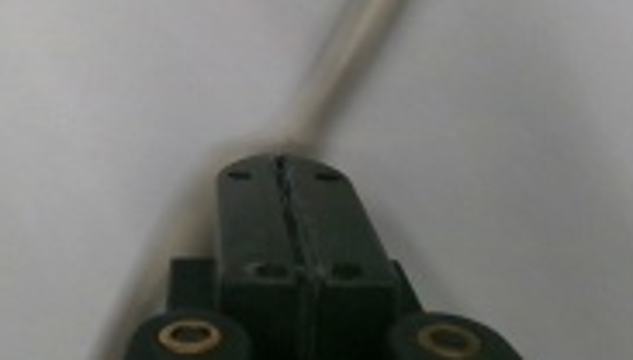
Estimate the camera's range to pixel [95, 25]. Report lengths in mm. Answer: 111mm
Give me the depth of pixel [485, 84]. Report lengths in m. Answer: 0.121m
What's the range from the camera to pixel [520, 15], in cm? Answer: 12.2cm
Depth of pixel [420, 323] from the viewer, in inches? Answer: 2.8in
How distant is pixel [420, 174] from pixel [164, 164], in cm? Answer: 3.9cm
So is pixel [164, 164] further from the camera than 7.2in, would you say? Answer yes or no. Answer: no
